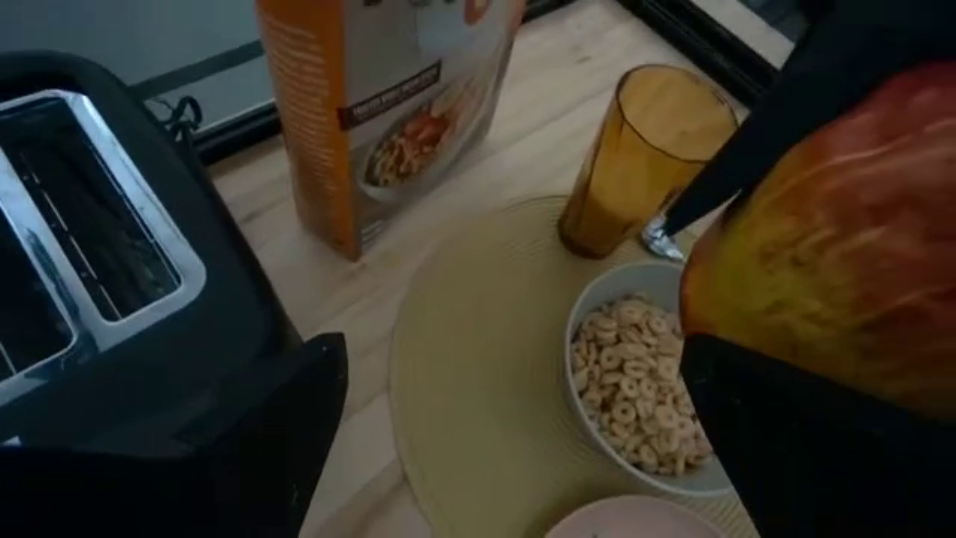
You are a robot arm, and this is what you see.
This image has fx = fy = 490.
Relative to where the gripper currently aims, the pink plate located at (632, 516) lies 4 in to the right and 9 in down.
The distance from the fingertips to the cereal located at (629, 341) is 11 in.
The pink plate appears at a camera distance of 14 in.
